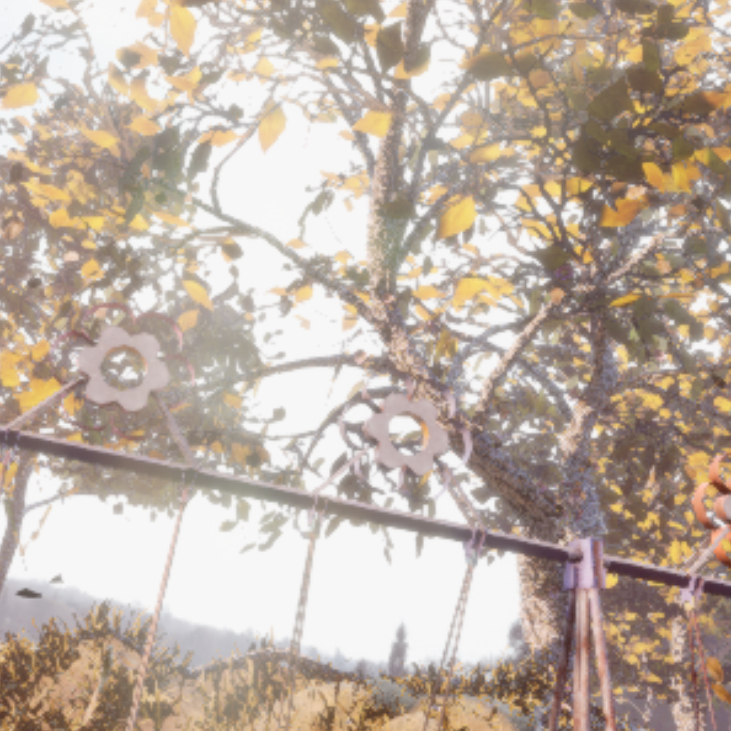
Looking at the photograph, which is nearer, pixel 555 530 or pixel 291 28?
pixel 291 28

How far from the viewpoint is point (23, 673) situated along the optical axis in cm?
1917

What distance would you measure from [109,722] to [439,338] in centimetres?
1773

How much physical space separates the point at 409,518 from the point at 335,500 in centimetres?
65

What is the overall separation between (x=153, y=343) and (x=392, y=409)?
7.03 feet

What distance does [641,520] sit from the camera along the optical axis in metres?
41.6

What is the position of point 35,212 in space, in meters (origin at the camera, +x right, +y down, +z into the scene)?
(-17.54, -8.02, 39.64)

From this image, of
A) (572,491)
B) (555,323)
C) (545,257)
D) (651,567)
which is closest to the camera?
(651,567)

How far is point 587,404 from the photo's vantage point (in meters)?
27.8

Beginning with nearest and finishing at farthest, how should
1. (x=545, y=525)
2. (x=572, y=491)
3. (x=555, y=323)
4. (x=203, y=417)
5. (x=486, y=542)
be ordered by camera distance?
(x=486, y=542), (x=545, y=525), (x=555, y=323), (x=572, y=491), (x=203, y=417)

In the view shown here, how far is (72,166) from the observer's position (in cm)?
4185

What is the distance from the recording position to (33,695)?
726 inches

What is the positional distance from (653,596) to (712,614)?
3.44 meters

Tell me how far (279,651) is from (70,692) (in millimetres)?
5841

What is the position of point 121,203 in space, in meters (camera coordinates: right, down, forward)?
(-13.30, -8.71, 41.12)

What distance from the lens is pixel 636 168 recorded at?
16.2m

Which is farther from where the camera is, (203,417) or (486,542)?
(203,417)

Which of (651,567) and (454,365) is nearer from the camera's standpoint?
(651,567)

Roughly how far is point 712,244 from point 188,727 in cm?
1664

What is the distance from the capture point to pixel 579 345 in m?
56.6

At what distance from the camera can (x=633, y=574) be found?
728cm

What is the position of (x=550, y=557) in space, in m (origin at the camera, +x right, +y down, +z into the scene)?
(1.53, 1.66, 7.05)

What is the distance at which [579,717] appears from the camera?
669cm
